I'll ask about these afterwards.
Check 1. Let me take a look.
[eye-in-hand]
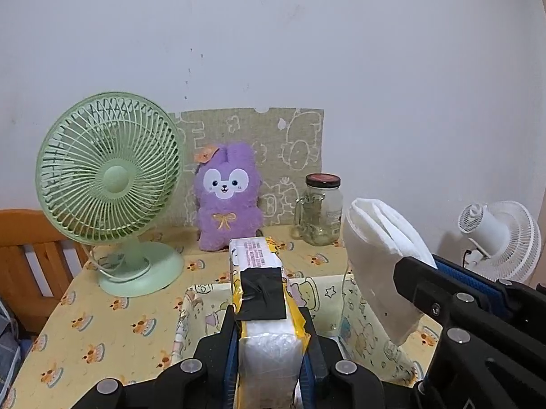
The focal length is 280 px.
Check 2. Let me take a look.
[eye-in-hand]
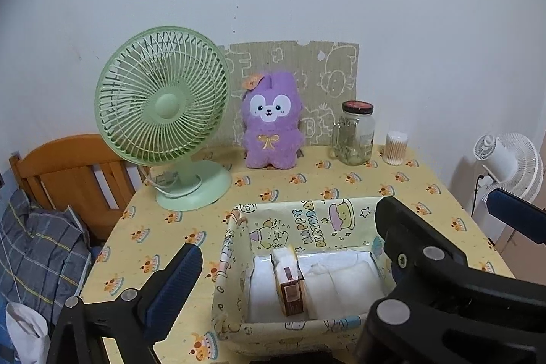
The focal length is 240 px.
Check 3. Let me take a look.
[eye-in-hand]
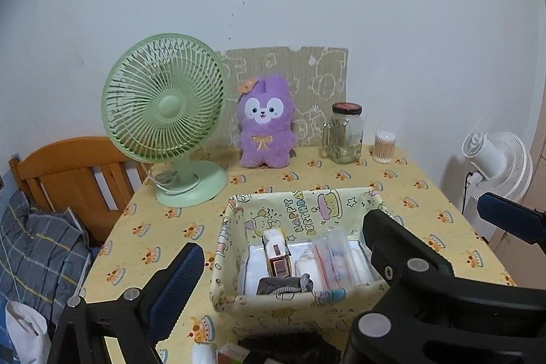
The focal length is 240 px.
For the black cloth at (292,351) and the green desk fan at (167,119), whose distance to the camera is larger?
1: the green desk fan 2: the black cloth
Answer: 1
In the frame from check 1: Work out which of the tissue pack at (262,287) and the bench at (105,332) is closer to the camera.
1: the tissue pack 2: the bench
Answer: 1
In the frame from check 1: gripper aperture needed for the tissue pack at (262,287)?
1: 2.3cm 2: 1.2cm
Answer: 1
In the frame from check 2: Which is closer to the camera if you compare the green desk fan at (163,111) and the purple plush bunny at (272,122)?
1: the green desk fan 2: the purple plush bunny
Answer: 1
